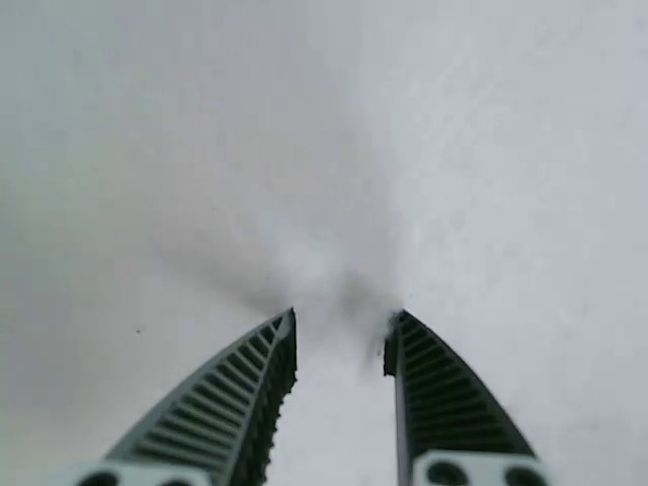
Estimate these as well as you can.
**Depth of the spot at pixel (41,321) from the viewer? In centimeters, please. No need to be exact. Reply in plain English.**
The distance from the camera to the spot at pixel (41,321) is 13 centimeters.

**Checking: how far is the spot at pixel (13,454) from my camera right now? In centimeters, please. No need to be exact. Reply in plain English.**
The z-distance from the camera to the spot at pixel (13,454) is 14 centimeters.

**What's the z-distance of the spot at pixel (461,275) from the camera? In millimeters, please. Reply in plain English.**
The spot at pixel (461,275) has a depth from the camera of 135 millimeters.

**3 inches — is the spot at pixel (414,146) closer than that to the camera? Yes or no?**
no

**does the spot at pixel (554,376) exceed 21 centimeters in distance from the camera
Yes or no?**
no

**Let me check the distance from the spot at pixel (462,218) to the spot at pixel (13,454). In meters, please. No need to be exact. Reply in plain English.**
The 3D distance between the spot at pixel (462,218) and the spot at pixel (13,454) comes to 0.16 meters.

